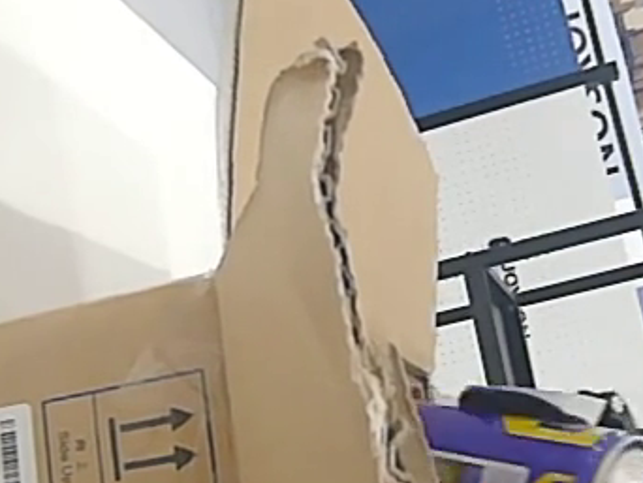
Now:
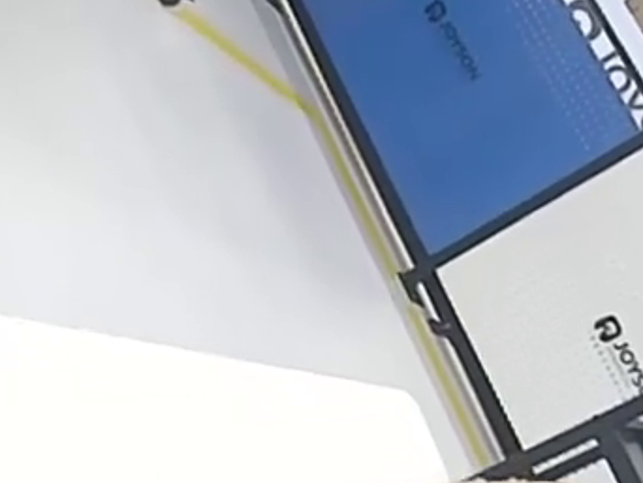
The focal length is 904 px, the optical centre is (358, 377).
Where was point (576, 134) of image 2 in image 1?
[516, 57]
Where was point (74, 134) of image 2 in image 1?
out of view
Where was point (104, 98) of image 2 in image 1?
out of view
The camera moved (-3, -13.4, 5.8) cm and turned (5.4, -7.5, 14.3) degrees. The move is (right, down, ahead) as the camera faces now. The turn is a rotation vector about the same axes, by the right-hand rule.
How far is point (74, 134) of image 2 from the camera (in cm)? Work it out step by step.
Same point in image 1: out of view, so can't triangulate
Depth by eye ≈ 190.5 cm
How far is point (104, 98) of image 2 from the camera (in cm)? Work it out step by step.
Same point in image 1: out of view, so can't triangulate
Depth by eye ≈ 211.3 cm
